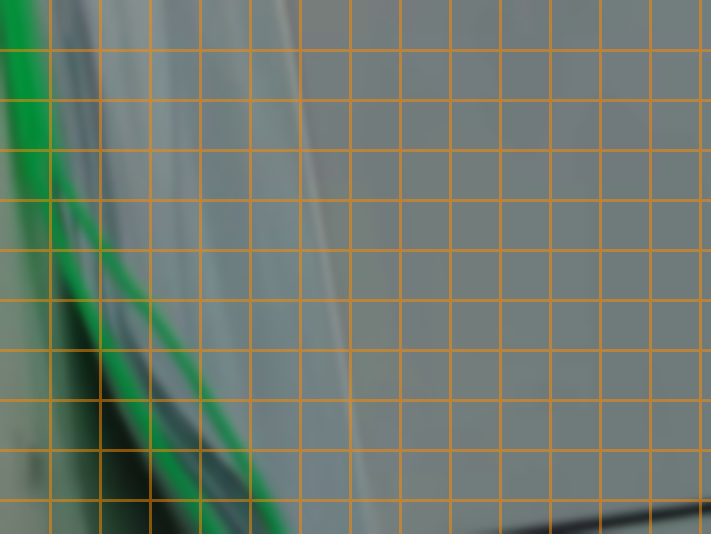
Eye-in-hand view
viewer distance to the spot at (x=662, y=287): 420 mm
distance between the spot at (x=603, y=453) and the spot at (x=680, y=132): 99 mm
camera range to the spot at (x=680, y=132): 428 mm
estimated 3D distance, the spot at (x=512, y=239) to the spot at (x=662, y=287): 47 mm
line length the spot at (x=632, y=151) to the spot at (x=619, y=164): 6 mm
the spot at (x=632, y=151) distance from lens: 429 mm
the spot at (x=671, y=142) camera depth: 427 mm
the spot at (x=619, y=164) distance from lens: 429 mm
